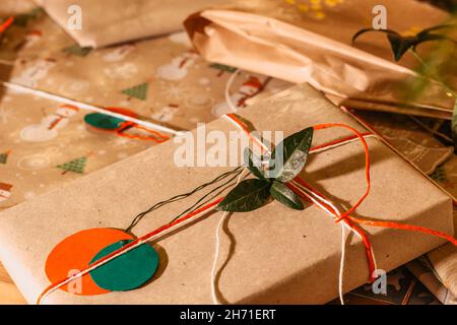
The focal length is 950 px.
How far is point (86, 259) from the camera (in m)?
0.670
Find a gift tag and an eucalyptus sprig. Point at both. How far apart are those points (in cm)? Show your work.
Gift tag: pixel (80, 258), depth ≈ 67.1 cm
Eucalyptus sprig: pixel (271, 176), depth ≈ 70.3 cm
Gap across the image ≈ 14.8 cm
Depth gap = 70.3 - 67.1 = 3.2 cm
Straight-line distance = √(gap across the image² + depth gap²) = √(14.8² + 3.2²) = 15.1 cm
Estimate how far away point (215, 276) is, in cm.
65.4
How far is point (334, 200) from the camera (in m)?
0.699
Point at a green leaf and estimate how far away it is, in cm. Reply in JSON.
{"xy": [291, 155], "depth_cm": 70.2}
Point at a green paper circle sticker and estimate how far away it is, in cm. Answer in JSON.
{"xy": [125, 267], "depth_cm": 66.1}
